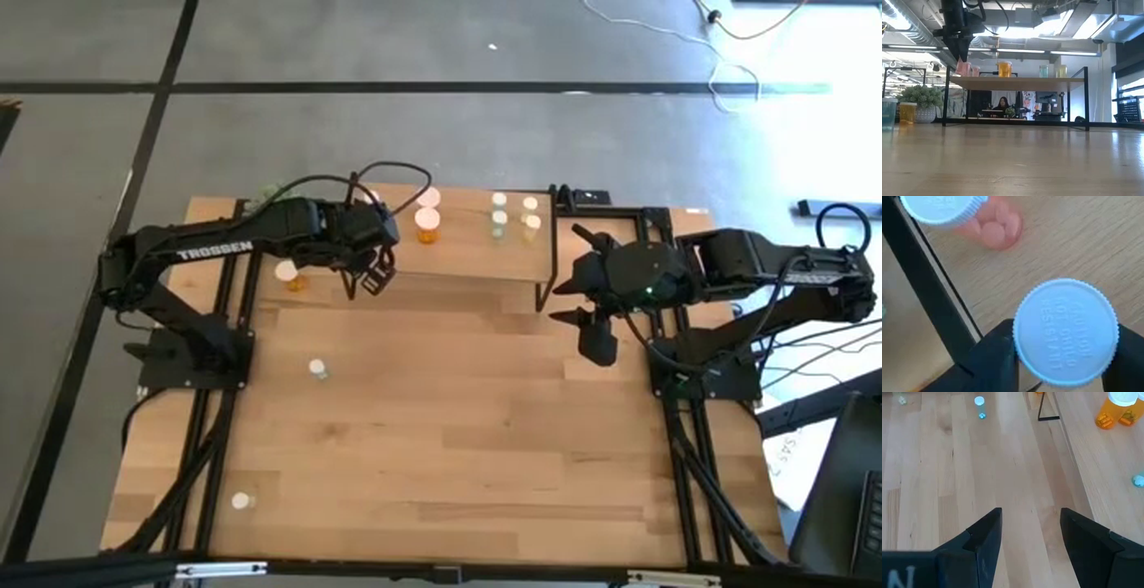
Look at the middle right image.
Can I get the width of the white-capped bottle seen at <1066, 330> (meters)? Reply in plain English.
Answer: The width across the white-capped bottle seen at <1066, 330> works out to 0.026 meters.
